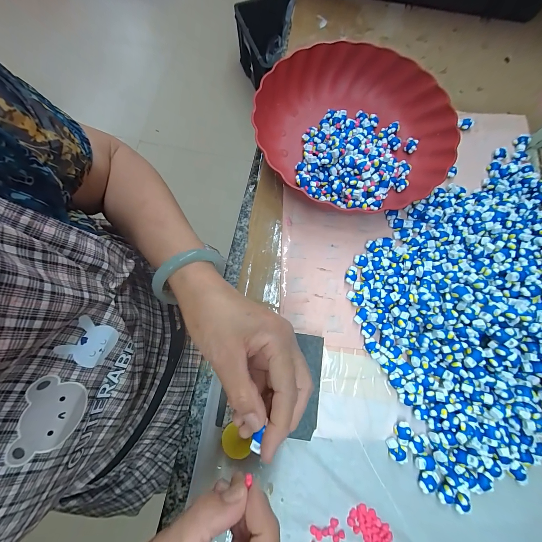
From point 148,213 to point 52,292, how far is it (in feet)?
0.362

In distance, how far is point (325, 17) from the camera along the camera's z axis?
16.37 inches

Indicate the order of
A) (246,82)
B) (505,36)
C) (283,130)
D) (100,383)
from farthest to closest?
(246,82)
(505,36)
(283,130)
(100,383)

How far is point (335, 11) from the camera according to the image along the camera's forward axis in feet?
1.353

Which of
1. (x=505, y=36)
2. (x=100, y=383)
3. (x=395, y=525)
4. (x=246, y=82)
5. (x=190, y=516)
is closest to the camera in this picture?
(x=190, y=516)

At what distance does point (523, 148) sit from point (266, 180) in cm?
37.4

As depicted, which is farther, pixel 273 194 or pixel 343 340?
pixel 273 194

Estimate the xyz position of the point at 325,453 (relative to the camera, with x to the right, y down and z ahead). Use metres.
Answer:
(0.055, 0.184, 0.247)

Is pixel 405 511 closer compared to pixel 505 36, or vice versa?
pixel 405 511

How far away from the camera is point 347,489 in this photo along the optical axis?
9.43 inches

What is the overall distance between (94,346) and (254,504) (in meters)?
0.158

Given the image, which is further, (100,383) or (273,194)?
(273,194)

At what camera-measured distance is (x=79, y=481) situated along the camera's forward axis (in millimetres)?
275

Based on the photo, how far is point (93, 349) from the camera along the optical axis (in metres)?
0.191

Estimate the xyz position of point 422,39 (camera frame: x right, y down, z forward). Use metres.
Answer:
(0.254, -0.389, 0.411)

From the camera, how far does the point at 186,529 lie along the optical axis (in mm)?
137

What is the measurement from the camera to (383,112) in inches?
14.40

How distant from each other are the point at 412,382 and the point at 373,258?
0.453 feet

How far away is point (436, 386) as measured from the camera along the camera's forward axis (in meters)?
0.261

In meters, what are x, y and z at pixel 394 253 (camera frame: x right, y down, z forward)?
(0.144, -0.020, 0.285)

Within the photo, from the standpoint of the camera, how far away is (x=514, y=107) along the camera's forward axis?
0.402m

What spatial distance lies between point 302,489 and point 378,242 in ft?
0.896

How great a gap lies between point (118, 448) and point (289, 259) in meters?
0.300
